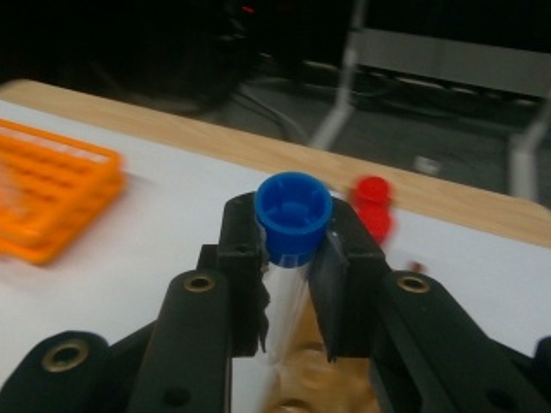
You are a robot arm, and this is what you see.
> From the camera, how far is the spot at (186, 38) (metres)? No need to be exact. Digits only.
1.44
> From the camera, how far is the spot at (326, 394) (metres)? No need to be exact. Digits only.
0.23
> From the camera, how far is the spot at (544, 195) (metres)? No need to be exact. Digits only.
1.44
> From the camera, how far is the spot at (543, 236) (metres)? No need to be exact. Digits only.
0.40
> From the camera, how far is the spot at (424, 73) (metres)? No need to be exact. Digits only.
1.57
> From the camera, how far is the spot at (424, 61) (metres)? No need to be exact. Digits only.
1.53
